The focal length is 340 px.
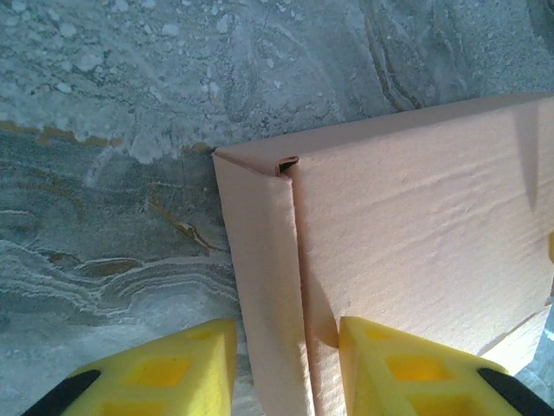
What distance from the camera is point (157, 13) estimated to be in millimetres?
90

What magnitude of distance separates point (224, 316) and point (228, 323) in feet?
0.126

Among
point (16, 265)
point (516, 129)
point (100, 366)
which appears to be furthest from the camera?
point (516, 129)

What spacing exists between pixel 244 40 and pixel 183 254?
6.9 cm

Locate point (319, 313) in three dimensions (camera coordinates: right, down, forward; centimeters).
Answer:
(1.0, 2.7, 8.7)

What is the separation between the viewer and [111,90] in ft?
0.291

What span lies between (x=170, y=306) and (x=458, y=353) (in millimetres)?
84

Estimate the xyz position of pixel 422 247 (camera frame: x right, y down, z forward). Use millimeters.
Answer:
(42, 12, 101)

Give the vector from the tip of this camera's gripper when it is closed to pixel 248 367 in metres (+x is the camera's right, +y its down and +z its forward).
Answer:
(-0.014, 0.028, 0.041)

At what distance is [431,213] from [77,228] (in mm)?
100

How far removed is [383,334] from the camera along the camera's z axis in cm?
7.8

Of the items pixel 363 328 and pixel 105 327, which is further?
pixel 105 327

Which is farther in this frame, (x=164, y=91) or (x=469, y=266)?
(x=469, y=266)

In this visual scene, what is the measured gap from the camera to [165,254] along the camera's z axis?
106 mm

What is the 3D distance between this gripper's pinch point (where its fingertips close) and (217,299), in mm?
36

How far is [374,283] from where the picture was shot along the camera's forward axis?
94 millimetres

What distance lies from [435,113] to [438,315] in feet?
0.233

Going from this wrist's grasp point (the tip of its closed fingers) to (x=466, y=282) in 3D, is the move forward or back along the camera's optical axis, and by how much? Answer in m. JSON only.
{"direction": "forward", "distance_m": 0.026}

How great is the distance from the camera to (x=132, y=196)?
97mm

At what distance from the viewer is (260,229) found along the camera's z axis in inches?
3.30

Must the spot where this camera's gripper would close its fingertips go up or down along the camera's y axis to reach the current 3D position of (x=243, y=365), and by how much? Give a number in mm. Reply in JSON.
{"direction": "down", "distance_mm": 26}

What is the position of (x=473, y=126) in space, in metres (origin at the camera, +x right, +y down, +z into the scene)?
(0.057, -0.024, 0.100)

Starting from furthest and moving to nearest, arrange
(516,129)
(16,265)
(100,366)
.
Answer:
(516,129) > (16,265) > (100,366)

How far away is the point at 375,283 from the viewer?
0.095 metres

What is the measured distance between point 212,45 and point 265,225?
57 mm

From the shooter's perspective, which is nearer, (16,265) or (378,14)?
(16,265)

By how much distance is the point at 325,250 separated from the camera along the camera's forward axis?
0.270ft
